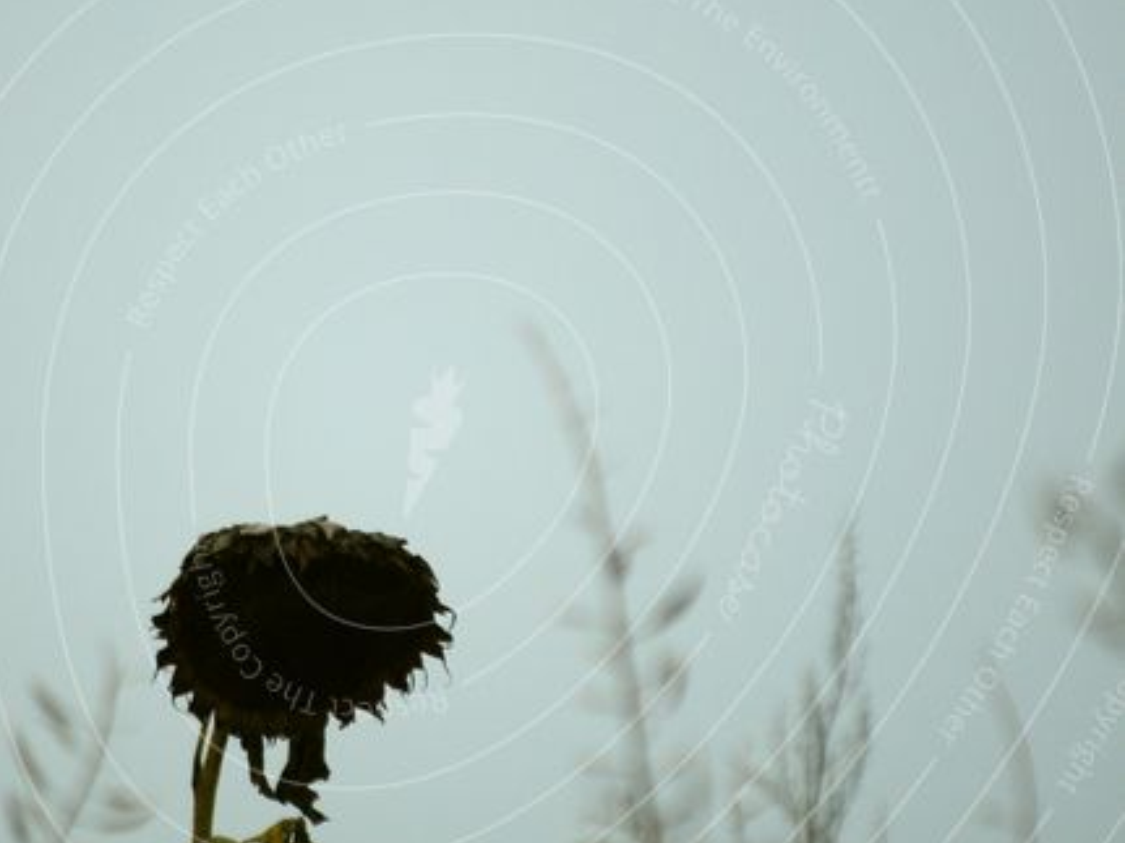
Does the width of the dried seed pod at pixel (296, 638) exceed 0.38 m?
nope
